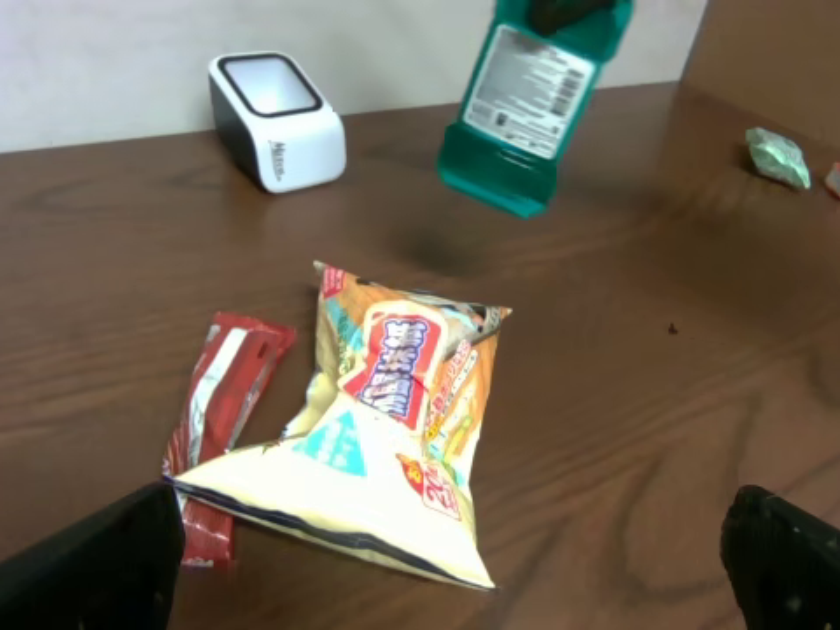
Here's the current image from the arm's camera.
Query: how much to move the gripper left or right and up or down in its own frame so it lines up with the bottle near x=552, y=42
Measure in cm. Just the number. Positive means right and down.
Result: [5.4, -7.0]
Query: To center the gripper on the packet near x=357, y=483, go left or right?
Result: left
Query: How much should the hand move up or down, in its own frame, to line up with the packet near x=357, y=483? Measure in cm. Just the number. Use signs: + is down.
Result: 9.1
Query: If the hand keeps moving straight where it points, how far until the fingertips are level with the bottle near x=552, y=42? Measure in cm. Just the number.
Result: 25.6
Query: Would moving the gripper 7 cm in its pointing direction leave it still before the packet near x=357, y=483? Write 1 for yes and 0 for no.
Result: 1
